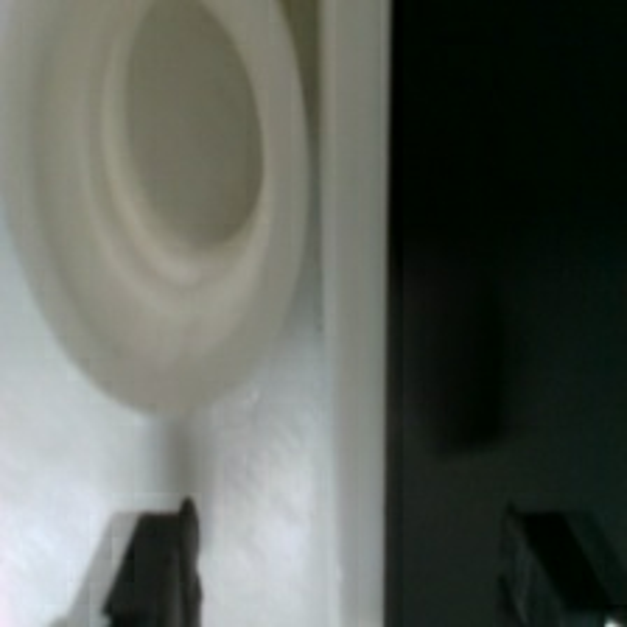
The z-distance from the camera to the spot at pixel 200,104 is 84 millimeters.
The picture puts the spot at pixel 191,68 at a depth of 83 millimeters.
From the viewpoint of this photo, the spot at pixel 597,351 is 99 millimeters away.
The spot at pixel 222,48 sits 82 millimeters from the camera.
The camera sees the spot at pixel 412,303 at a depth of 93 millimeters.
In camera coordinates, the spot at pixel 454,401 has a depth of 99 millimeters.
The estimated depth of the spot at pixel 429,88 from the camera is 85 millimeters.
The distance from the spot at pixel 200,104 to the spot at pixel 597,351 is 90 millimeters.
